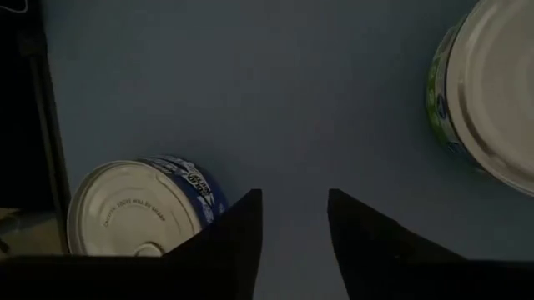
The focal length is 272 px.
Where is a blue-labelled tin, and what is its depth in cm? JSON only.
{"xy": [142, 209], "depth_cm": 13.6}
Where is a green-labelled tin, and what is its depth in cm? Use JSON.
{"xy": [488, 93], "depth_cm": 9.0}
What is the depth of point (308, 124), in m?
0.140
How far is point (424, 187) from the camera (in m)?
0.129
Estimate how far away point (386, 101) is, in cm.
12.9
